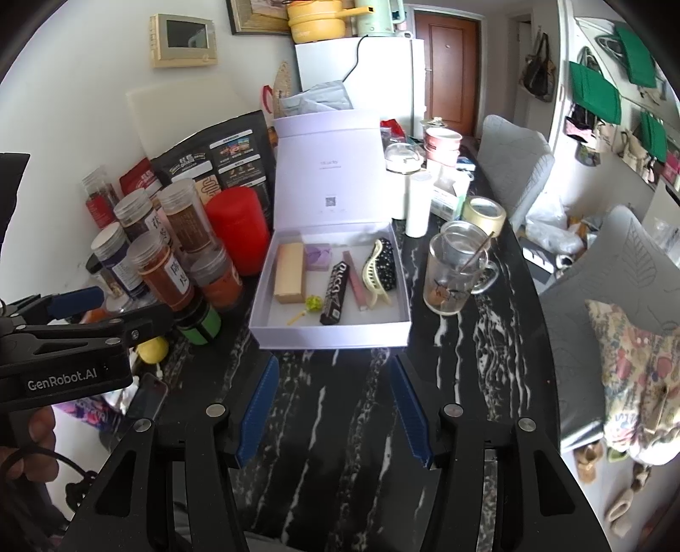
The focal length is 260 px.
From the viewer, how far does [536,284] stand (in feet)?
4.201

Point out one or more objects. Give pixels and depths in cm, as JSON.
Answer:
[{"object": "black marbled table", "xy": [340, 425], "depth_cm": 30.6}, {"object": "open lavender cardboard box", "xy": [332, 338], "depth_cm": 35.8}]

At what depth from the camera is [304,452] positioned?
286 millimetres

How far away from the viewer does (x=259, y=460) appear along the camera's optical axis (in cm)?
28.0

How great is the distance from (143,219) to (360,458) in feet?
1.434

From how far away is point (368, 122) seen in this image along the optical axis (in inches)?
18.42

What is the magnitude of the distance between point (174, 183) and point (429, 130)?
55.2 cm

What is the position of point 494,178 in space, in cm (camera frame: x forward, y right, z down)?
(68.3, 52.5, -36.6)

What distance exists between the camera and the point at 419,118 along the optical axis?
885 mm

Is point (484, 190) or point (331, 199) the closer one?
point (331, 199)

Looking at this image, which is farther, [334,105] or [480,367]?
[334,105]

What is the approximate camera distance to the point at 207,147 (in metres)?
0.402

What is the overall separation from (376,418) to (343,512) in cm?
13.5

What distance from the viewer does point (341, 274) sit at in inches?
17.11

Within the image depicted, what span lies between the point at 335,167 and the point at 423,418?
0.499 meters

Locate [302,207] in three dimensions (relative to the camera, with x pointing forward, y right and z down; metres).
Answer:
(0.484, -0.061, -0.160)

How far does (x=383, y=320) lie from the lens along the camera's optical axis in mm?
399

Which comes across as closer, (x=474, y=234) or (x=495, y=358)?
(x=495, y=358)
